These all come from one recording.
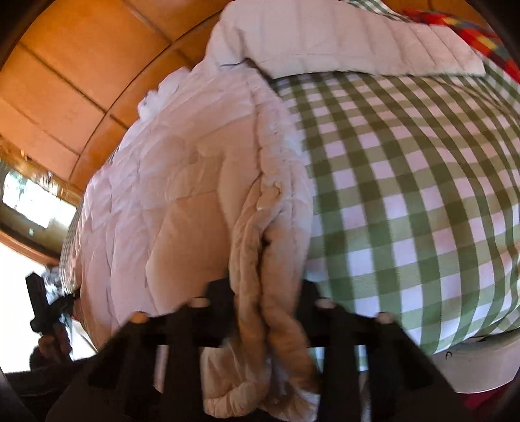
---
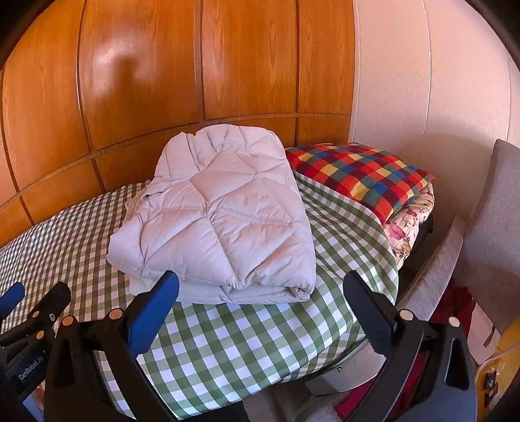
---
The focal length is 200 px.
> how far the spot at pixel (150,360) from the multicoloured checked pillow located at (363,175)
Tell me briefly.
My estimate is 54.9 centimeters.
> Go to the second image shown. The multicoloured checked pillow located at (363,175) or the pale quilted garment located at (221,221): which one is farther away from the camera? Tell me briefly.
The multicoloured checked pillow, it's more distant.
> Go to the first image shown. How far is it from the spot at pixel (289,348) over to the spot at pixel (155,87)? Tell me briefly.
~65.1 centimeters
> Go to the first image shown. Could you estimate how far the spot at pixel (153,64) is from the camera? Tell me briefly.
Roughly 37.3 centimeters from the viewpoint.
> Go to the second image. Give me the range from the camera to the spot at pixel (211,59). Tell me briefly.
That's 48.7 centimeters.
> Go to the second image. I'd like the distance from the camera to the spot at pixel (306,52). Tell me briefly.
The spot at pixel (306,52) sits about 58.8 centimeters away.
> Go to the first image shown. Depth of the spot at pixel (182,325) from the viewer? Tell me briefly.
It's roughly 6.4 centimeters from the lens.
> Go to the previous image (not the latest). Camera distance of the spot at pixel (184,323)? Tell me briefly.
Its depth is about 6.5 centimeters.
